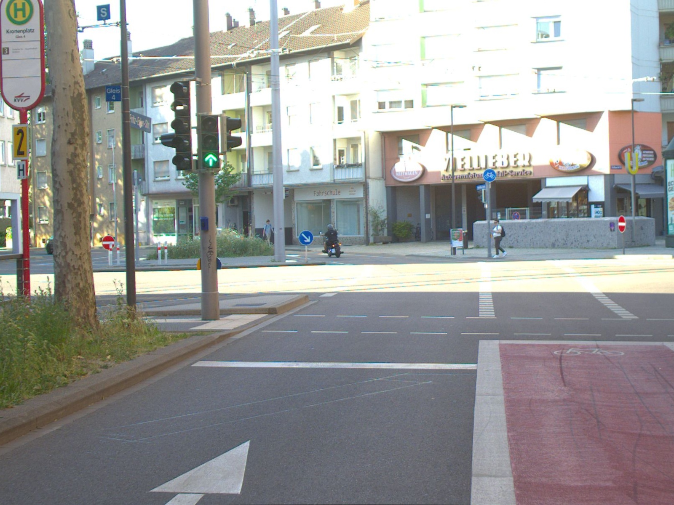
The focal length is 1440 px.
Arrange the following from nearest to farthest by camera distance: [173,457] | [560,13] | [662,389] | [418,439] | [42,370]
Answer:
[173,457] → [418,439] → [42,370] → [662,389] → [560,13]

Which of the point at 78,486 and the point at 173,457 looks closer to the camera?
the point at 78,486

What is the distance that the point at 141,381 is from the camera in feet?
44.0

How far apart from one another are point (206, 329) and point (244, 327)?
528 mm

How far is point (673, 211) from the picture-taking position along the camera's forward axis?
79.1 meters

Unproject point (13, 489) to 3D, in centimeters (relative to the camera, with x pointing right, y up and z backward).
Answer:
(-183, -133, -816)

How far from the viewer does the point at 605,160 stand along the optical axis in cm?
7713

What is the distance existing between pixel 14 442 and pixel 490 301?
17.7 metres

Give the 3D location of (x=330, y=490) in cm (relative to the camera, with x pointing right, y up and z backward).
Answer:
(-4, -137, -831)

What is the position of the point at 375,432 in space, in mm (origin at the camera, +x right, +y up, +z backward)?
(283, -1301, -10472)

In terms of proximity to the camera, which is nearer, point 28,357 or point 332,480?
point 332,480

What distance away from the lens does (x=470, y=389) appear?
1314 cm

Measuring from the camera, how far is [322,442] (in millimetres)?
9900

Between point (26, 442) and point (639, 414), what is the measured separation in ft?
15.8

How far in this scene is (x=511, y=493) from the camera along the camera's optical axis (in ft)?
26.9

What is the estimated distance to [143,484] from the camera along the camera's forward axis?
27.9 feet

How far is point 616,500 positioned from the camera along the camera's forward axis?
8006mm

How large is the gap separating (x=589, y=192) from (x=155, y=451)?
69788 mm

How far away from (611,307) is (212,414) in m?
14.9

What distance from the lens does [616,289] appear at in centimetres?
3039

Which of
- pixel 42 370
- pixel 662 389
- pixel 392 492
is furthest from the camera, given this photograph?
pixel 662 389

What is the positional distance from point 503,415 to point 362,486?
3244 mm

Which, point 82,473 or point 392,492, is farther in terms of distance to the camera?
point 82,473
